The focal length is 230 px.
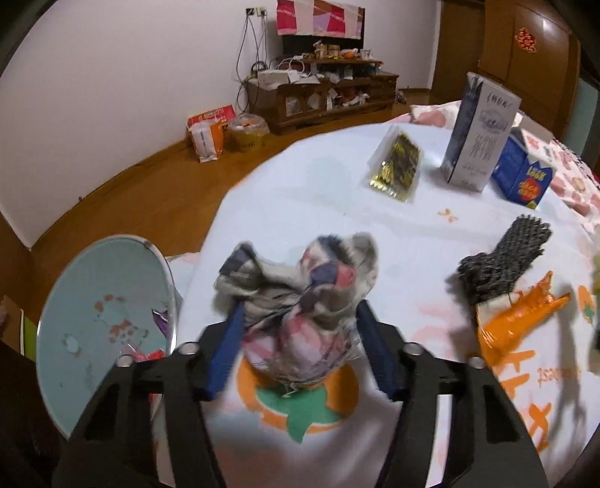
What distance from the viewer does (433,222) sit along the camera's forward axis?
175 millimetres

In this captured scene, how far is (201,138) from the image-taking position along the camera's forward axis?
1.289 metres

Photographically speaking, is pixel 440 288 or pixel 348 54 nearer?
pixel 440 288

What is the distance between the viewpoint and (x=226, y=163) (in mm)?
1384

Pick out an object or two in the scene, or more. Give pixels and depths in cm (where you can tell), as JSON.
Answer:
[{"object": "round table", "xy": [319, 195], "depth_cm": 19.4}, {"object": "grey carton", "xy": [480, 131], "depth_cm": 16.1}, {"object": "blue carton", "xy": [525, 173]}, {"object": "pale blue bin", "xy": [101, 312]}, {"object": "low cabinet", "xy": [323, 94], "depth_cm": 153.2}, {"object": "orange wrapper", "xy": [518, 319]}]

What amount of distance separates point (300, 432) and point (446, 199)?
0.228 m

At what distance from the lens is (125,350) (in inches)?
10.19

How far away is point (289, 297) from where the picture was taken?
109 mm

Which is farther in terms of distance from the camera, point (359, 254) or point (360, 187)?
point (360, 187)

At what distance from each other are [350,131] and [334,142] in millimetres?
41

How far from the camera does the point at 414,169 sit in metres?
0.215

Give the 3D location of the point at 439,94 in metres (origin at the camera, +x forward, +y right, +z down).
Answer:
(2.812, 2.401, -2.623)

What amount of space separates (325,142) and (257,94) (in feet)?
5.418

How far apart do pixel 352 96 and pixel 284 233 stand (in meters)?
2.105

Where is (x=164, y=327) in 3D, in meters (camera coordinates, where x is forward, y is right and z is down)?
(0.230, -0.163, 0.096)

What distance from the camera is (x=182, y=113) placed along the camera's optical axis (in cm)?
140.6

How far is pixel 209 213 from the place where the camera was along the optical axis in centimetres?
111.0

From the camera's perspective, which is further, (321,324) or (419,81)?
(419,81)
